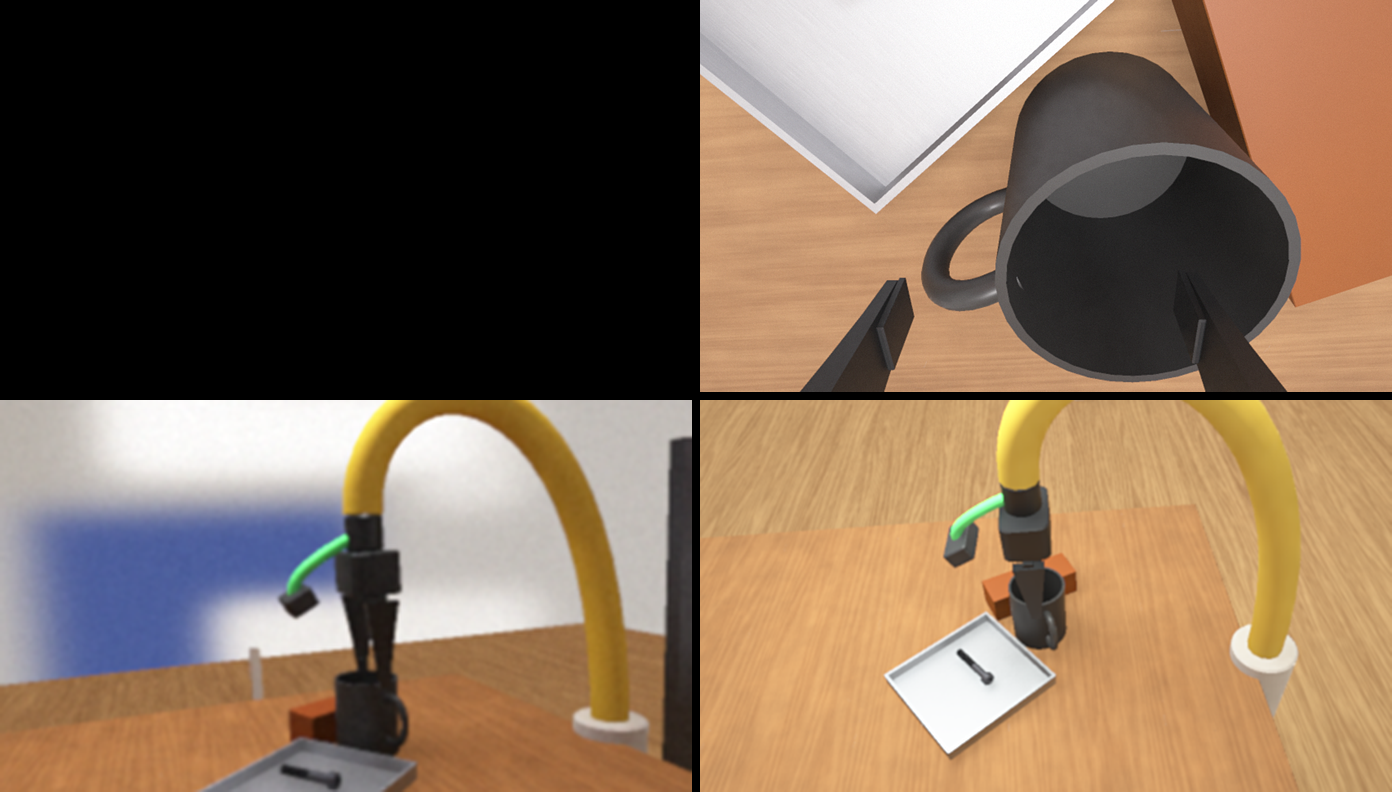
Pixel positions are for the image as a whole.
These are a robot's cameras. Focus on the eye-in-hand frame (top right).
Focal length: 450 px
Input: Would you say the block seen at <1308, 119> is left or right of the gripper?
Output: right
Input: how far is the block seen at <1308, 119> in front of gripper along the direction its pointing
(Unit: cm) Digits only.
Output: 5.3
